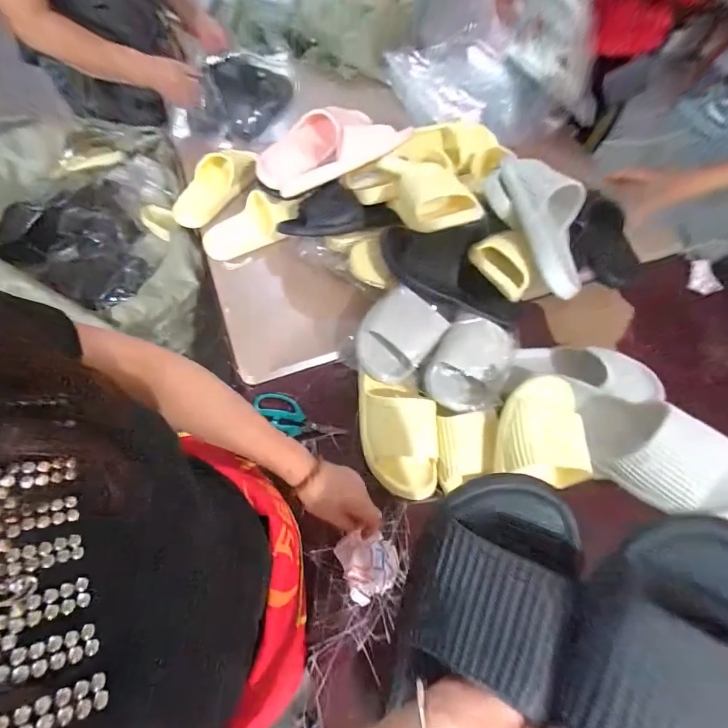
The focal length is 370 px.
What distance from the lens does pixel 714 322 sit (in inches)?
28.09

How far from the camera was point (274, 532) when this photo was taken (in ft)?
1.137

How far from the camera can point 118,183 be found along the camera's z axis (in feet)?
3.476

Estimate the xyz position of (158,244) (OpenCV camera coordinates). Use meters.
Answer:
(-0.590, -0.342, 1.031)

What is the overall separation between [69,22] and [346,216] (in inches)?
30.23

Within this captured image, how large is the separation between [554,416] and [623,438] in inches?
3.37

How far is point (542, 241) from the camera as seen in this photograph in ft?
1.916

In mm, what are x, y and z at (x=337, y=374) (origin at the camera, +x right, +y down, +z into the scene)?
(-47, 18, 626)

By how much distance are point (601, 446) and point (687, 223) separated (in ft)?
1.745

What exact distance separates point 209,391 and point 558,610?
13.32 inches

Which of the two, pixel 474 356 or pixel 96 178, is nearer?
pixel 474 356

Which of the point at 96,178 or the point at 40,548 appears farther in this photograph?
the point at 96,178

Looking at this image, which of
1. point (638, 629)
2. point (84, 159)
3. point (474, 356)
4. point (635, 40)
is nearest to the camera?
point (638, 629)

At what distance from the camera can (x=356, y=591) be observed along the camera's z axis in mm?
460

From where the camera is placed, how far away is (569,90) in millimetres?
839

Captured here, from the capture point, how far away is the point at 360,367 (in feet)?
1.895

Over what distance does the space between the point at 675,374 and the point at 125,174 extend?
54.68 inches

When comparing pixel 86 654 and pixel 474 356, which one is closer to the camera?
pixel 86 654

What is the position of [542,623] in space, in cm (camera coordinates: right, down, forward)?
(11.4, 16.7, 24.1)

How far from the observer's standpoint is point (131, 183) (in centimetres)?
104.1

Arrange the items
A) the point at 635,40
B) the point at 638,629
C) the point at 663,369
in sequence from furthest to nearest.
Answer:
1. the point at 635,40
2. the point at 663,369
3. the point at 638,629

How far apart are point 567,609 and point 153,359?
1.264ft

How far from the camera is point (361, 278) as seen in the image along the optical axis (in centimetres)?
63.1
